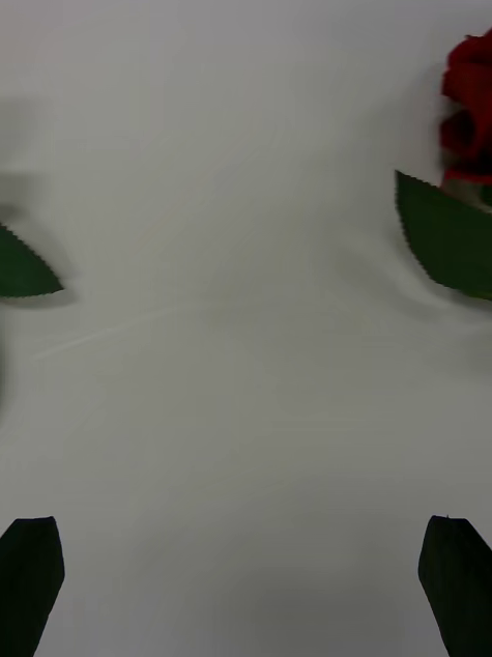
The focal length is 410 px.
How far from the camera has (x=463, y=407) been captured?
206 mm

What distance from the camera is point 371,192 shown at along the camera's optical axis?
0.674ft

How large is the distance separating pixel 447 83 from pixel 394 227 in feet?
0.22

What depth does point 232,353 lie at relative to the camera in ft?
0.66

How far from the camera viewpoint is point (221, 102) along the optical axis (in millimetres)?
203

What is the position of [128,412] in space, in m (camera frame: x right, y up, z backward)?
(-0.058, -0.042, -0.200)

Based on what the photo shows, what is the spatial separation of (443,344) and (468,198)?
7.4cm

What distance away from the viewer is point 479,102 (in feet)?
0.54

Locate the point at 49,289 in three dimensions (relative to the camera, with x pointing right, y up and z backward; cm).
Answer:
(-9.3, 1.8, -19.0)

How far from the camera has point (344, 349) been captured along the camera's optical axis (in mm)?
204

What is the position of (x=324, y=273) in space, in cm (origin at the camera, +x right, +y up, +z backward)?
(3.9, 2.8, -20.4)

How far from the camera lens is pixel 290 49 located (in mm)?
204

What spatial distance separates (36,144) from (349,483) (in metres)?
0.23

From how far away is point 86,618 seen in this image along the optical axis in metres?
0.20

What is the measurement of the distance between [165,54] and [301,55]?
6.9 cm

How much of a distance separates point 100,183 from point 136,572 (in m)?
0.19

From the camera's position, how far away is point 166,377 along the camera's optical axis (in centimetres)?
20.1

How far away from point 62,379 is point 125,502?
0.07 metres
